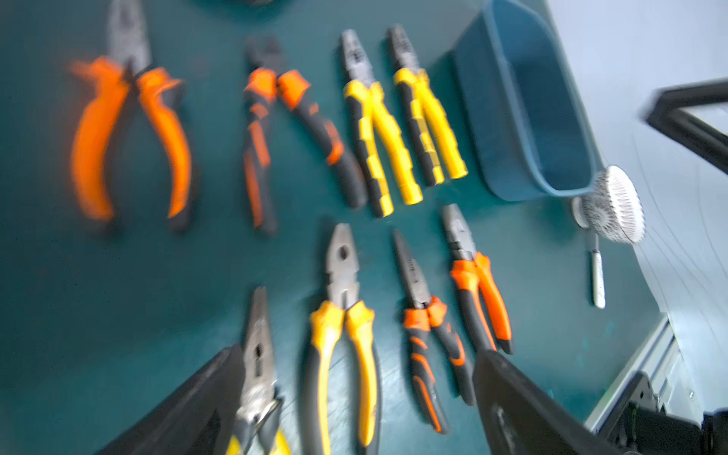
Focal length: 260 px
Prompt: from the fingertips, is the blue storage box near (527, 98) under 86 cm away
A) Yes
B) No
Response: A

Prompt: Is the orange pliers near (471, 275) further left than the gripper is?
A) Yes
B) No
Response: B

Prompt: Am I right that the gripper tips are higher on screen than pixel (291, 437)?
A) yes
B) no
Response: A

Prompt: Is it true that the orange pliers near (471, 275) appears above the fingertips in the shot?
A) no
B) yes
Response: B

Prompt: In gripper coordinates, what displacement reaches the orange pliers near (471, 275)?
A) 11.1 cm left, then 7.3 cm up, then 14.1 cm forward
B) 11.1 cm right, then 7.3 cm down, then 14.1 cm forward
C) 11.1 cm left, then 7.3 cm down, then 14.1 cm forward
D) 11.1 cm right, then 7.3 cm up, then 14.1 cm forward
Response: B

